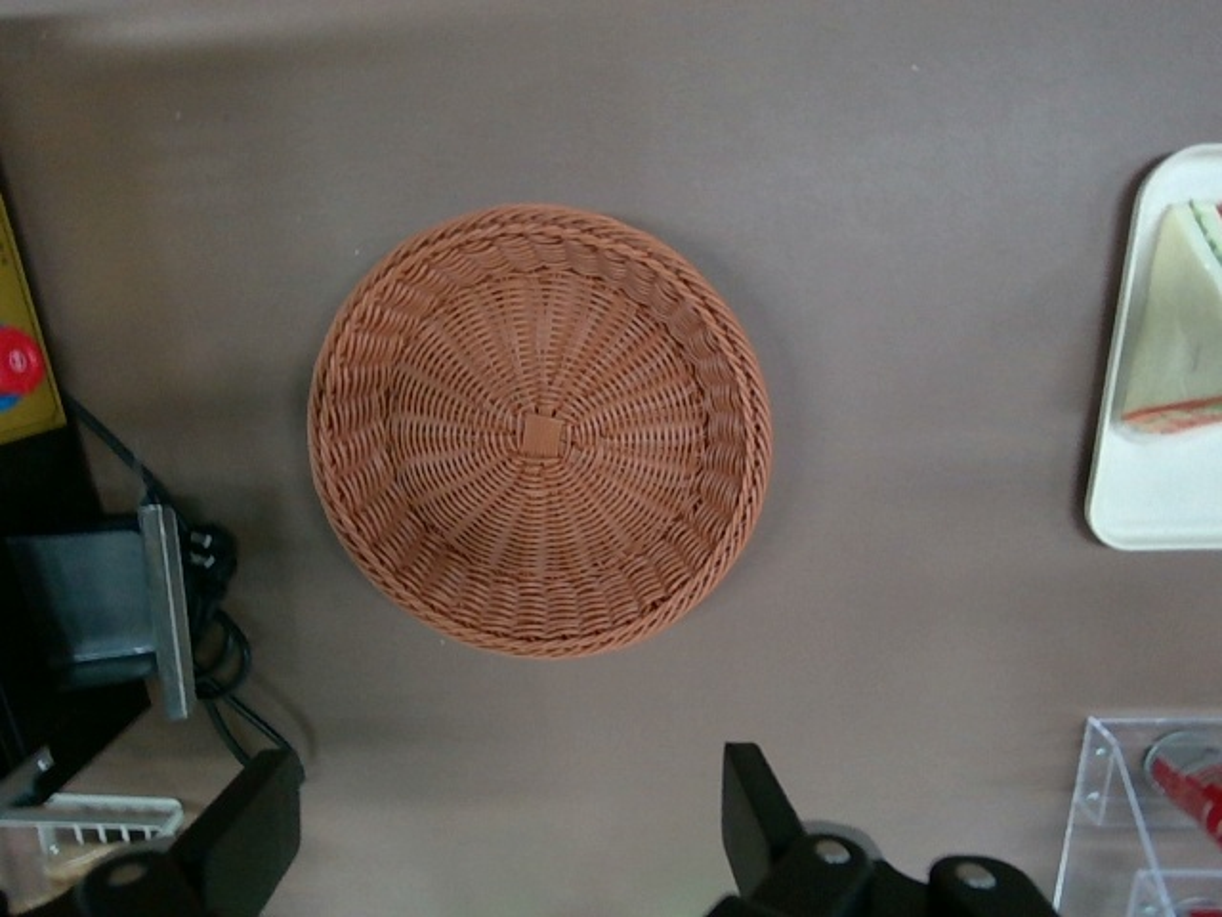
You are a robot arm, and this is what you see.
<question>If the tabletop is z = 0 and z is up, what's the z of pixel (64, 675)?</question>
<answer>7.7 cm</answer>
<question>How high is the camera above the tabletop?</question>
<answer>50.9 cm</answer>
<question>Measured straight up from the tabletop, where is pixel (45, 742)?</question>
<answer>10.2 cm</answer>
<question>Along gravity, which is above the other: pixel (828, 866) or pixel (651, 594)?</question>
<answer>pixel (828, 866)</answer>
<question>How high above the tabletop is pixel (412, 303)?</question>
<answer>3.2 cm</answer>
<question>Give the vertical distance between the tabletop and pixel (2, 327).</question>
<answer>4.6 cm</answer>
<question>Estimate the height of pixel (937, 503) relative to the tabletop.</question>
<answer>0.0 cm</answer>
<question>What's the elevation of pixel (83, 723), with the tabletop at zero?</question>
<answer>7.0 cm</answer>
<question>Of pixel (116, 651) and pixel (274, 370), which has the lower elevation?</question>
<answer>pixel (274, 370)</answer>
